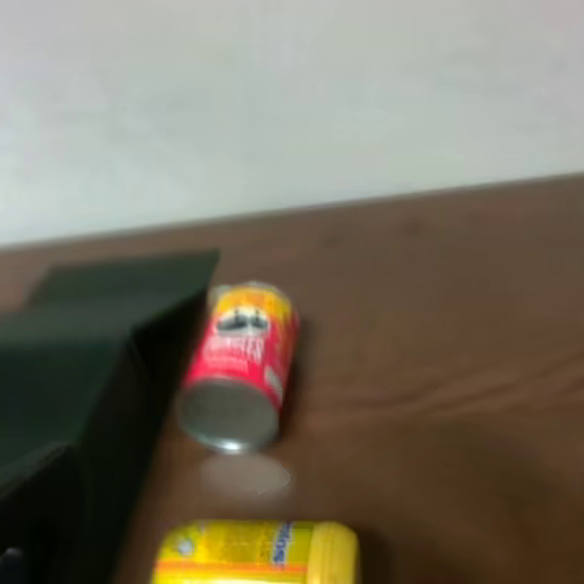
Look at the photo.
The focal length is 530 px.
Which way should you move, and how far in each direction, so you point directly at the container at (245, 552)? -> left by 0.039m / down by 0.137m
Give the along-axis distance from the fingertip plane to the container at (245, 552). -> 0.096m
